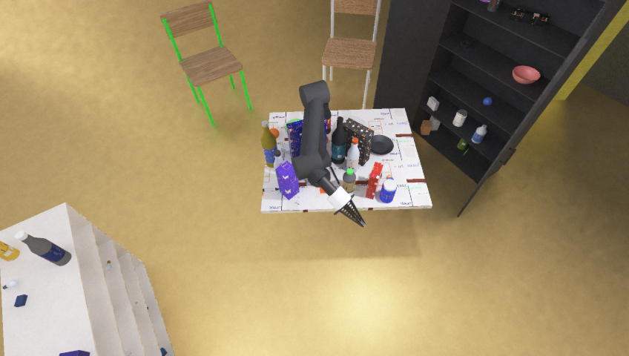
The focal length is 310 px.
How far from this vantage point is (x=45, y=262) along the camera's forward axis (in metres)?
1.28

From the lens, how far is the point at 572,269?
199.0 cm

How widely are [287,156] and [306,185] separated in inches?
9.12

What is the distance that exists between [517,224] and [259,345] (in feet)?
6.25

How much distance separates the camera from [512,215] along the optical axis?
2229mm

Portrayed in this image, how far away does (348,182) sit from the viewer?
149.4 cm

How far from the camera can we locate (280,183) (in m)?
1.50

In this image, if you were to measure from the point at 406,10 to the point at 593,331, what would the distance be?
219.2cm

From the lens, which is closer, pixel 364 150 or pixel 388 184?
pixel 388 184

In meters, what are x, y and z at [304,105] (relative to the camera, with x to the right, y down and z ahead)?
(-0.040, -0.288, 1.233)

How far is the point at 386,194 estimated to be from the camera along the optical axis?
1.47 m

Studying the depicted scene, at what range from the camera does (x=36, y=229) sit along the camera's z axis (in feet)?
4.49

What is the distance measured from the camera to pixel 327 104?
1.66 metres

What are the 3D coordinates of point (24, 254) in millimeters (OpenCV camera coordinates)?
(-1224, 320, 1303)

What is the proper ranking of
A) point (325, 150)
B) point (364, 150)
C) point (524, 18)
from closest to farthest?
point (325, 150) → point (364, 150) → point (524, 18)

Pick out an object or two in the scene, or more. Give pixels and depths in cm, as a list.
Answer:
- bottle (348, 181): 149.1 cm
- plate (381, 144): 175.7 cm
- jar (388, 190): 144.9 cm

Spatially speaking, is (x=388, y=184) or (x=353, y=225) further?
(x=353, y=225)

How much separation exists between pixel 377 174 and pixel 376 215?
2.950 ft
